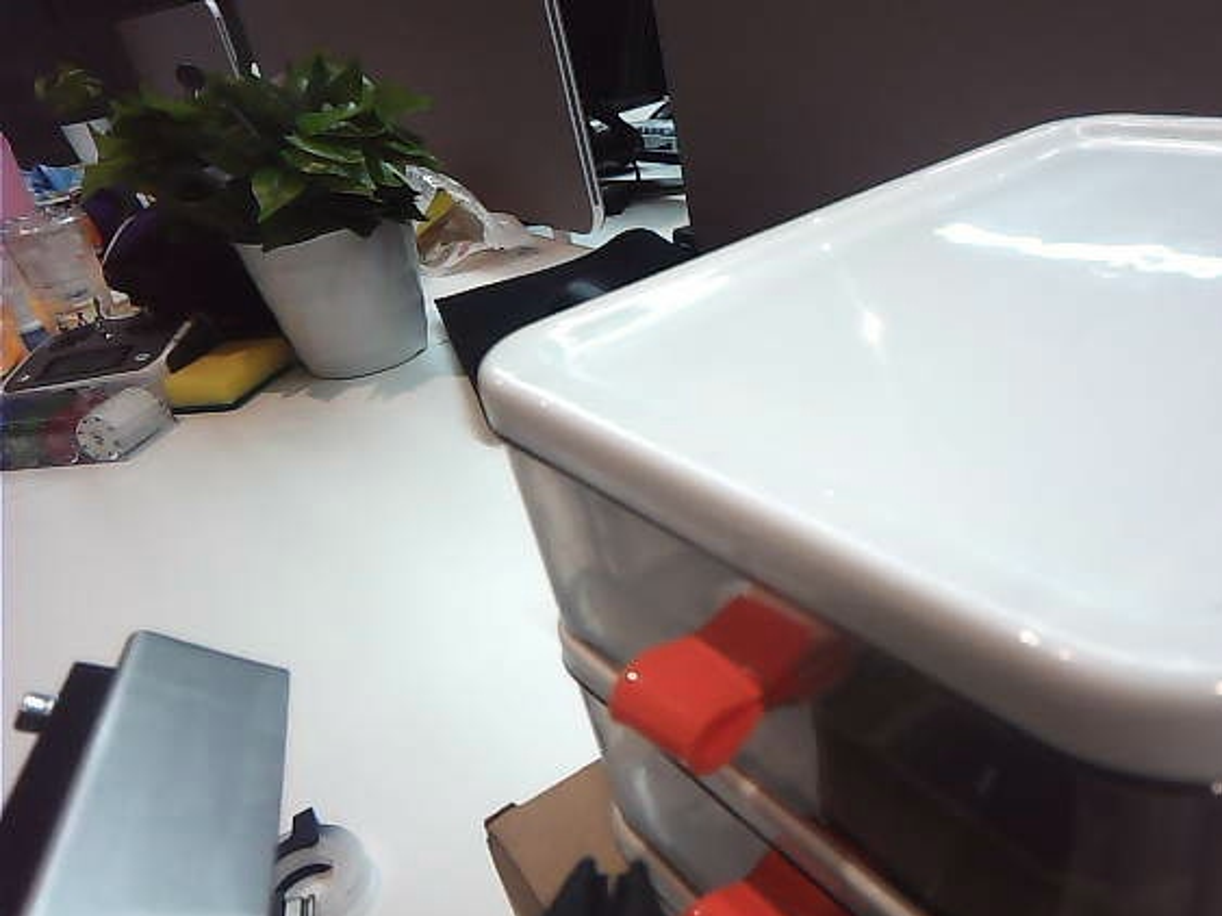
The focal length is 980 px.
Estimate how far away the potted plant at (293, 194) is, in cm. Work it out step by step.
Real size ≈ 18.9 cm
Edges: (242, 257), (386, 83)
Size in the image = √((386 − 242)² + (257 − 83)²) = 226 px
Depth = focal length × real size / size in the image = 980 × 18.9 / 226 = 82.0 cm
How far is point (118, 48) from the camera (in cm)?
257.7
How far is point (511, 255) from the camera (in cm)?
118.7
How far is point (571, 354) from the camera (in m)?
0.15
